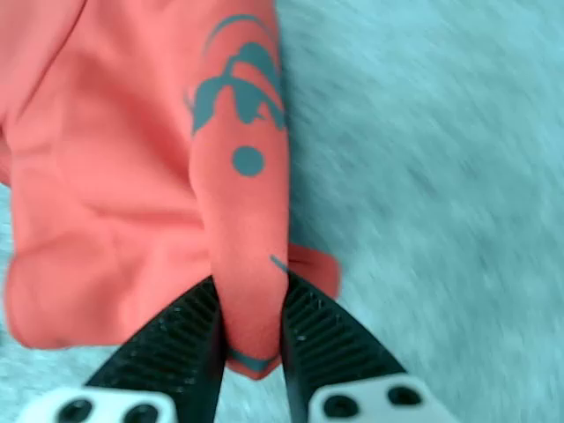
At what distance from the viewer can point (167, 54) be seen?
0.672ft

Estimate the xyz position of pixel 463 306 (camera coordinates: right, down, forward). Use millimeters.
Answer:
(113, 58, 236)

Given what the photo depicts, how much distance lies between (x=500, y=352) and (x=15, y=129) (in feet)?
0.986

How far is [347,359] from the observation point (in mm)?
86

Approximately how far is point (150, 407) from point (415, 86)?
21.3 centimetres

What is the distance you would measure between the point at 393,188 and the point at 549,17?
0.133 m

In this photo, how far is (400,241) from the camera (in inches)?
9.15

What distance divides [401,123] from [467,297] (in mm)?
108

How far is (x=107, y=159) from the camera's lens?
0.619 ft

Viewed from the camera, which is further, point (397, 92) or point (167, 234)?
point (397, 92)

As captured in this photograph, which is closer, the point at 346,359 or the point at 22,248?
the point at 346,359

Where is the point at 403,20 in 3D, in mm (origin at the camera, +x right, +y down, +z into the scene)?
(74, -104, 225)

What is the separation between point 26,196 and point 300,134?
0.147m

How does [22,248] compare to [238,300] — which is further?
[22,248]

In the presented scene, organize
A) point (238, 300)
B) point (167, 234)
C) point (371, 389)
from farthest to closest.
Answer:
1. point (167, 234)
2. point (238, 300)
3. point (371, 389)

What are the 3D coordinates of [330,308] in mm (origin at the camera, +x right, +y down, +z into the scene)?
(15, 27, 104)

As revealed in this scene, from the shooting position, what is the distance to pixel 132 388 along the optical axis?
0.258 feet

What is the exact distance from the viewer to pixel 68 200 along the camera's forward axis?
7.85 inches

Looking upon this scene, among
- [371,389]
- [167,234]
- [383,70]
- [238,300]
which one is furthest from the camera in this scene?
[383,70]

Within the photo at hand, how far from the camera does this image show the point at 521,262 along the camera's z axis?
0.235 meters

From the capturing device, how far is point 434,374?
0.238 metres

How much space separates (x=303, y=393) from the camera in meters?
0.078
